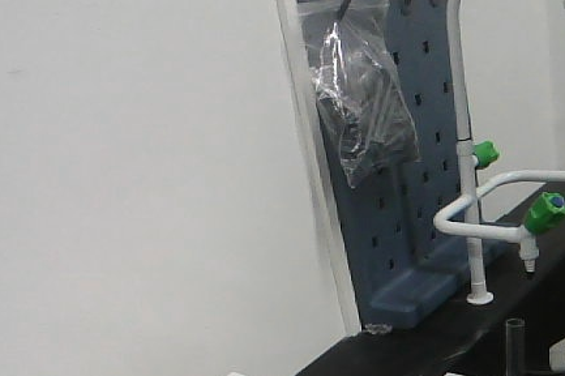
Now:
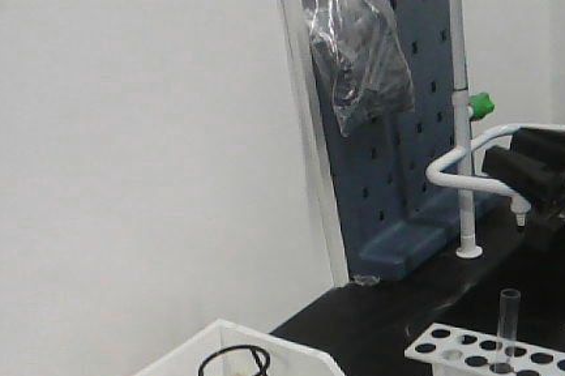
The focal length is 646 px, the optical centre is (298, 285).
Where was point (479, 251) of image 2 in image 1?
[490, 297]
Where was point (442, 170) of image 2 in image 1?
[450, 218]
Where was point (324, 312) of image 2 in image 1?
[336, 362]
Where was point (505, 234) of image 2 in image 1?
[515, 280]
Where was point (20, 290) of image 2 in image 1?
[35, 350]
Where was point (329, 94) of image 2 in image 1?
[335, 148]
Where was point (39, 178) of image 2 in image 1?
[54, 239]
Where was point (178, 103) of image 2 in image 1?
[188, 162]
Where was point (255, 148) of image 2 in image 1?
[264, 202]
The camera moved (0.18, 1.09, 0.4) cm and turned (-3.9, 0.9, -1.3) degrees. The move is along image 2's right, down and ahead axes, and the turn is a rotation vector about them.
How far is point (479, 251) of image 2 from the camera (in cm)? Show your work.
In image 1: (490, 297)
Lens distortion: small
Without the rotation = (490, 297) rotated by (3.9, -0.9, 1.3) degrees = (479, 257)
Shift in y = 257 - 251 = 6 px, too small to triangulate
Depth by eye: about 109.3 cm
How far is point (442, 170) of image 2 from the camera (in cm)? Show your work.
In image 1: (450, 218)
Lens distortion: small
Without the rotation = (450, 218) rotated by (3.9, -0.9, 1.3) degrees = (443, 177)
Shift in y = 177 - 170 = 7 px, too small to triangulate
Depth by eye: about 97.5 cm
